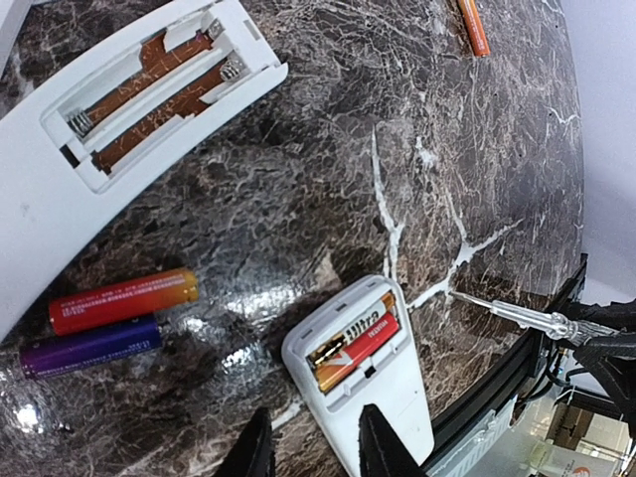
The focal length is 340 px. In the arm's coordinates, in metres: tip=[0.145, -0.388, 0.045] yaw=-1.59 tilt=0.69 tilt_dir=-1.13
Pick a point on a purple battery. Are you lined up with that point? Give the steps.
Purple battery: at (70, 353)
Spot straight below the gripper: (264, 377)
Offset right in the image ≈ -0.064 m
Offset up in the image ≈ 0.028 m
Image right, in the arm's axes = (cos(yaw), sin(yaw)) = (cos(-1.59), sin(-1.59)) = (-0.019, -1.000)
Image up, in the arm's axes = (-sin(yaw), cos(yaw)) = (1.000, -0.019)
Move = offset right × image right + offset up × image up = -0.064 × (-0.019, -1.000) + 0.028 × (1.000, -0.019) = (0.029, 0.063) m
Target = tip + move = (0.145, -0.388) + (0.029, 0.063) = (0.174, -0.325) m
Length of the move = √(0.029² + 0.063²) = 0.069 m
Lined up (within 0.02 m)? 0.069 ≥ 0.02, so no
